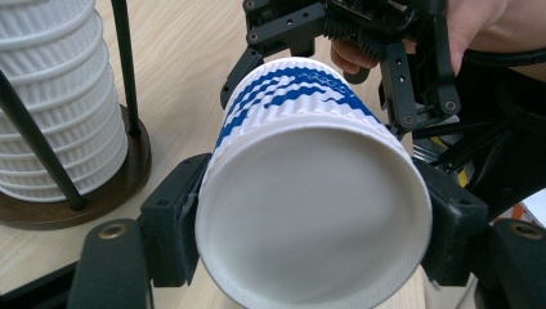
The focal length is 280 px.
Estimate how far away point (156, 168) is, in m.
0.21
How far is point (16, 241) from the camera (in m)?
0.16
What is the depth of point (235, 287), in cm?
7.6
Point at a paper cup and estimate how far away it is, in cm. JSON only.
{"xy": [313, 220], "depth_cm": 7.2}
